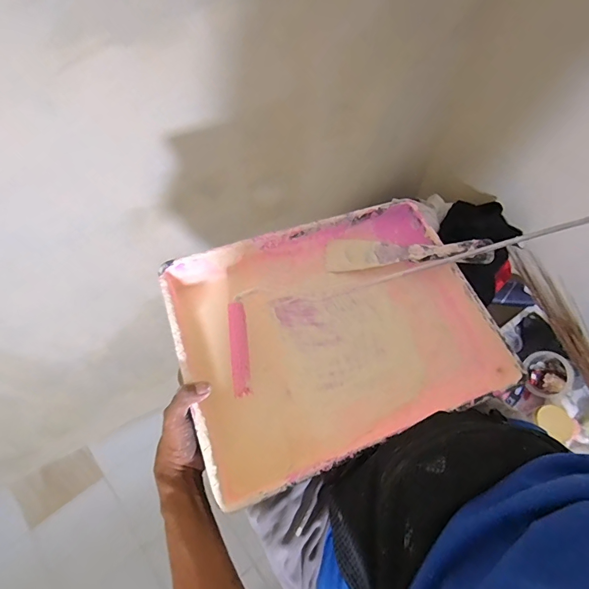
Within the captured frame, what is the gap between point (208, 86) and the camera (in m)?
0.750

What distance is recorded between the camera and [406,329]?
484 mm

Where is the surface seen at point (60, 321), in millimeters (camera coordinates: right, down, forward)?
(-656, 76, 1086)

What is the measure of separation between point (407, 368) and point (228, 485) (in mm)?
244

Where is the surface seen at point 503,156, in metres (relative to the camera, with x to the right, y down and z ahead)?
(0.584, -0.386, 1.087)

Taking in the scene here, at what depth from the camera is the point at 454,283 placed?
50.8 cm

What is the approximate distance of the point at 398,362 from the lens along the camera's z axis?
46.4 centimetres

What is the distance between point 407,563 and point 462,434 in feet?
0.368

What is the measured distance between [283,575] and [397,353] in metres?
0.275

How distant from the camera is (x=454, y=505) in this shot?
0.312 m

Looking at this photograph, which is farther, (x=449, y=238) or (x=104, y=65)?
(x=449, y=238)

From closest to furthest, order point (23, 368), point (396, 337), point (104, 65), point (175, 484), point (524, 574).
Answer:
point (524, 574) → point (175, 484) → point (396, 337) → point (104, 65) → point (23, 368)

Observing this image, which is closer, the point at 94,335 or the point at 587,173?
the point at 587,173

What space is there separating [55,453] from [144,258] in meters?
1.720

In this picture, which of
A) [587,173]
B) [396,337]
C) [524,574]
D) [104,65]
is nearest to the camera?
[524,574]

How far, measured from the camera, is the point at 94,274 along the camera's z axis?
1005 millimetres

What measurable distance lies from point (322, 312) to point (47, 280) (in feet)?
2.622

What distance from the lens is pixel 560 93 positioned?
34.01 inches

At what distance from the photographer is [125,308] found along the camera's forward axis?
1165mm

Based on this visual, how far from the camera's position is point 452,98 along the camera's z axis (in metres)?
0.975

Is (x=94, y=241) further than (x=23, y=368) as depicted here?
No

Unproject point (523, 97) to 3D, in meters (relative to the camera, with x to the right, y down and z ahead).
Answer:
(0.546, -0.469, 0.925)

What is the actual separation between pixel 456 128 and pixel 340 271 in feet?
2.523
